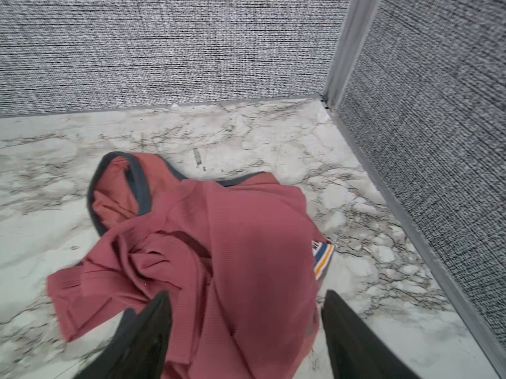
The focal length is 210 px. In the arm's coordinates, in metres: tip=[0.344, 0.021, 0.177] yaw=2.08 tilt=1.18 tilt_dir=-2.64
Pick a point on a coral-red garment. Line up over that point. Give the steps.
Coral-red garment: pixel (220, 245)
Spot straight below the gripper: (242, 332)
Error right in the image ≈ -0.021 m
Error up in the image ≈ 0.060 m
Image right, in the arm's axes = (cos(yaw), sin(yaw)) = (cos(2.08), sin(2.08)) = (-0.487, 0.873)
Image up, in the arm's axes = (-sin(yaw), cos(yaw)) = (-0.873, -0.487)
Move = error right × image right + error up × image up = -0.021 × (-0.487, 0.873) + 0.060 × (-0.873, -0.487) = (-0.042, -0.048) m
New position = tip + move = (0.344, 0.021) + (-0.042, -0.048) = (0.302, -0.027) m
Length of the move = √((-0.042)² + (-0.048)²) = 0.064 m
Already lined up (within 0.02 m)? 0.064 ≥ 0.02, so no
